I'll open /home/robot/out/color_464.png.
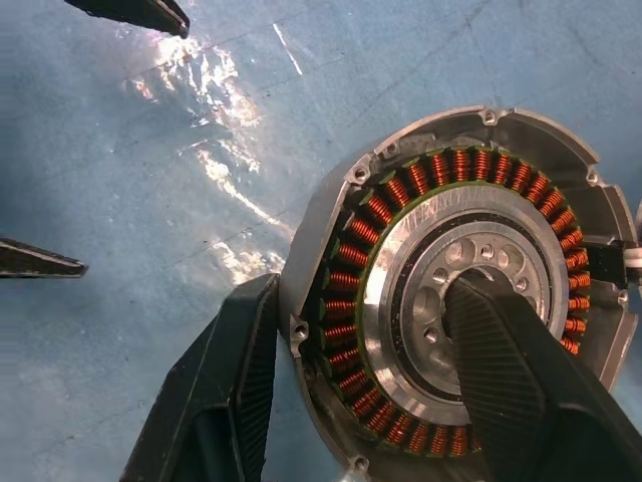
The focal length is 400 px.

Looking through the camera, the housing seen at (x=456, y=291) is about 88 mm away.
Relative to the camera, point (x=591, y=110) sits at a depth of 168 mm.
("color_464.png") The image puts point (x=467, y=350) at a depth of 83 mm.
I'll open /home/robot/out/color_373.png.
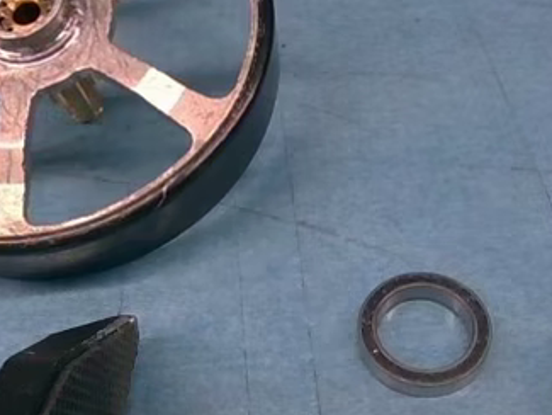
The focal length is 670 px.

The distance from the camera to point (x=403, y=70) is 149 mm.
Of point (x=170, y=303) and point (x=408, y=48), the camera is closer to point (x=170, y=303).
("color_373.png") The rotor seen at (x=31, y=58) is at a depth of 117 mm.
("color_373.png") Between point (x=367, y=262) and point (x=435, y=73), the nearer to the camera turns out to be point (x=367, y=262).
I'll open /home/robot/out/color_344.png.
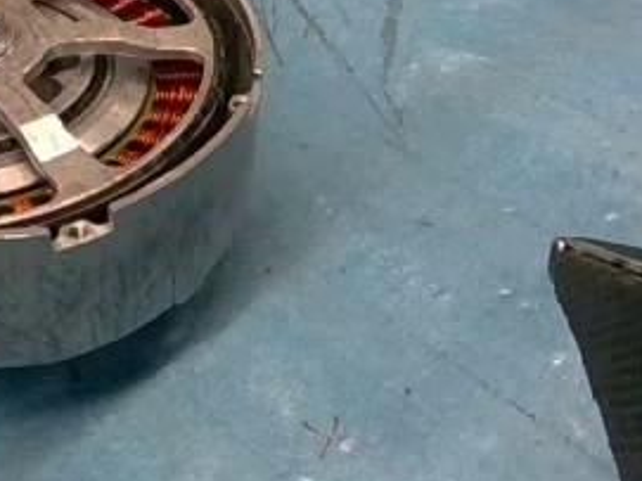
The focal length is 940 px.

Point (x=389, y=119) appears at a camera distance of 190 mm.
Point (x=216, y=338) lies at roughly 143 mm from the camera.
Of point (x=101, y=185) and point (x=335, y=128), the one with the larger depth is point (x=335, y=128).
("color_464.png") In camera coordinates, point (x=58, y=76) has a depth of 141 mm.
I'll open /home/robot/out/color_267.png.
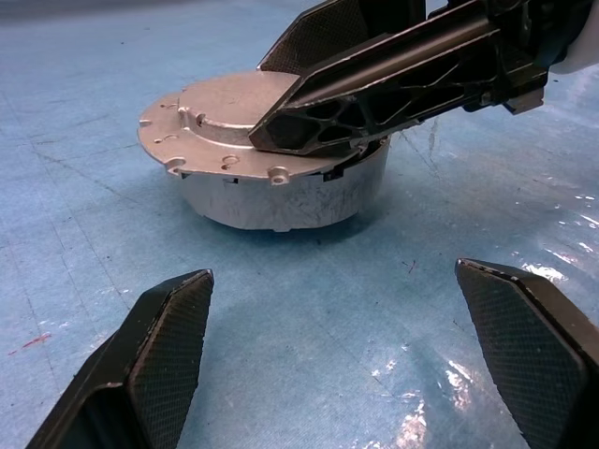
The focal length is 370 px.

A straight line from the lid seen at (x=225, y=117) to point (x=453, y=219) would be 105 mm long.
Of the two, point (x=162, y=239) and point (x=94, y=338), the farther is point (x=162, y=239).
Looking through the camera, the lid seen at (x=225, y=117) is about 129 mm away.
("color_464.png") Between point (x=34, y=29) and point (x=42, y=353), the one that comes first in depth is point (x=42, y=353).
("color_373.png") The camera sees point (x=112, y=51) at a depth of 116 mm.
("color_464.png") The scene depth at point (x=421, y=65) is 162 mm.
